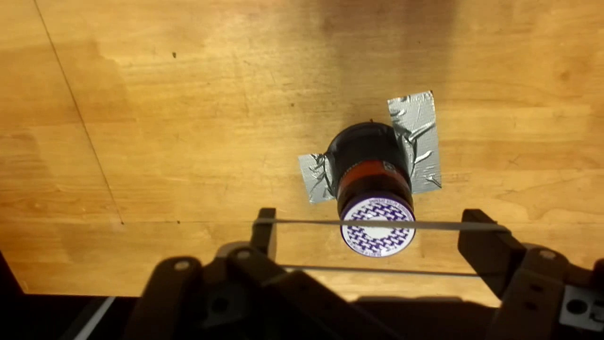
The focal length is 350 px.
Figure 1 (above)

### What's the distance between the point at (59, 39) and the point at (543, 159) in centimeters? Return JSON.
{"estimate_cm": 58.2}

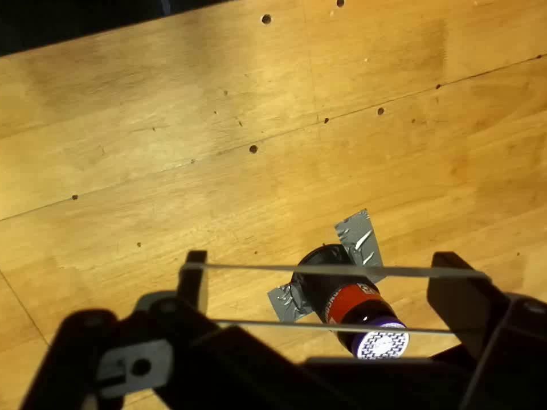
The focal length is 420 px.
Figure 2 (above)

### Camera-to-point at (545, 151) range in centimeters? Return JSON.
{"estimate_cm": 61.9}

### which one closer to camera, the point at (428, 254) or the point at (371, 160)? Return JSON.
{"estimate": "point at (371, 160)"}

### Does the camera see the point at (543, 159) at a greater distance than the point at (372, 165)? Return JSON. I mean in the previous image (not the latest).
{"estimate": true}

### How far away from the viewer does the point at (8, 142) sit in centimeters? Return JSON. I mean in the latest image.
{"estimate_cm": 38.9}

